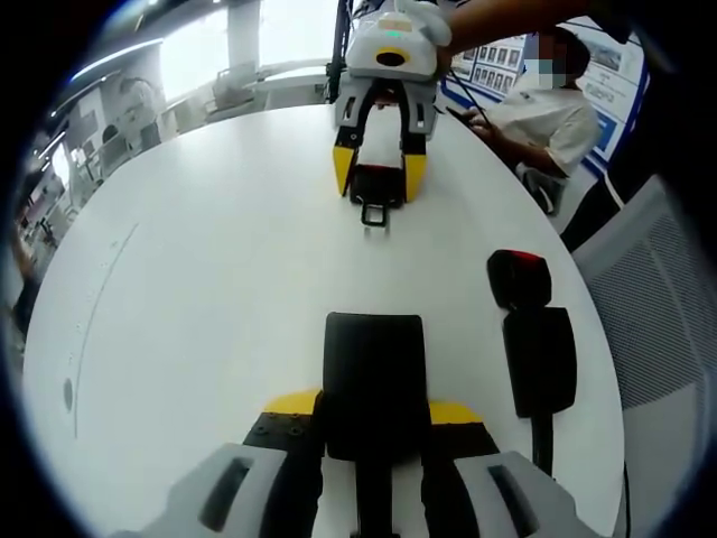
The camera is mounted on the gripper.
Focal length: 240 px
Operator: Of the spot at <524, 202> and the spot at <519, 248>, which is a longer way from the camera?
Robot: the spot at <524, 202>
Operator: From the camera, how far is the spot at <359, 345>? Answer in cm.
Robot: 10.9 cm
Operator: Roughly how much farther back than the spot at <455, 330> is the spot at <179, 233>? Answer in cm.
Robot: 3.7 cm
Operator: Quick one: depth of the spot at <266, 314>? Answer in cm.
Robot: 14.9 cm
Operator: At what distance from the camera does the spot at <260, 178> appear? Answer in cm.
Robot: 24.2 cm
